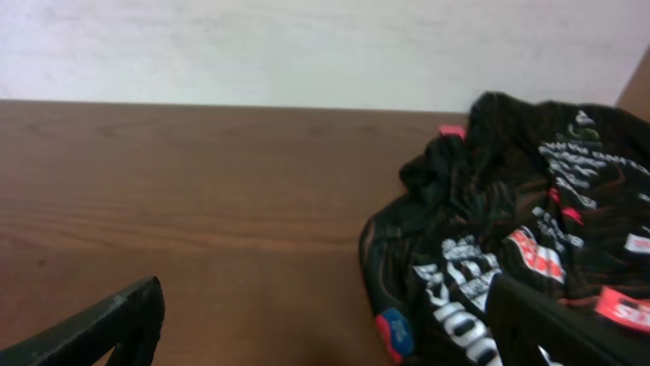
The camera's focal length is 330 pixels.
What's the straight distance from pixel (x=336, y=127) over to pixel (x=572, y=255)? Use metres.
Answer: I'd say 0.349m.
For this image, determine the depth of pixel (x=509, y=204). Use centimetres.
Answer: It's roughly 36.3cm from the lens.
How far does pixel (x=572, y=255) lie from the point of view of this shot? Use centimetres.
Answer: It's roughly 30.4cm from the lens.
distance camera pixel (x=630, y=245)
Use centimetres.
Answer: Pixel (x=630, y=245) sits about 30.1cm away.
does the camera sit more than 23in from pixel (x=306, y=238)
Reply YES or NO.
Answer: NO.
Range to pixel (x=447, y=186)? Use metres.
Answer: Maybe 0.380m.
